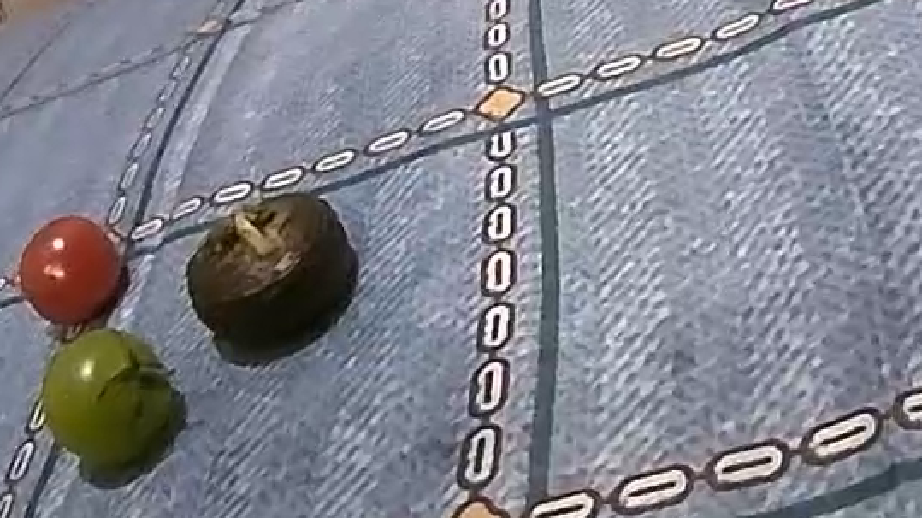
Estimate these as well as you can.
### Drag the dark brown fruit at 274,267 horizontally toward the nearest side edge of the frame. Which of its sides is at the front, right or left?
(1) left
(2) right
(1) left

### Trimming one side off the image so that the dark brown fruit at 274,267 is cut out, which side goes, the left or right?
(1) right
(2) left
(2) left

